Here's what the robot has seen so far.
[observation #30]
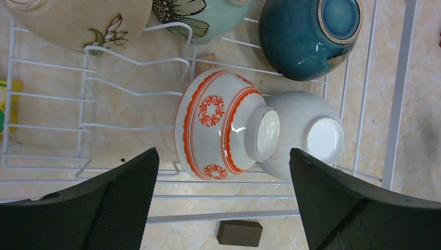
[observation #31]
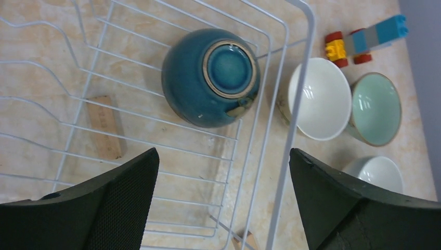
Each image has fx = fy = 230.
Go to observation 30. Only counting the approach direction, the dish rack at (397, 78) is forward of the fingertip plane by 11.3 cm.
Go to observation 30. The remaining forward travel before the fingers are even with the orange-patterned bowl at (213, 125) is 3.4 cm.
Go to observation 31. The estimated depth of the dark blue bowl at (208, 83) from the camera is 22.4 cm.
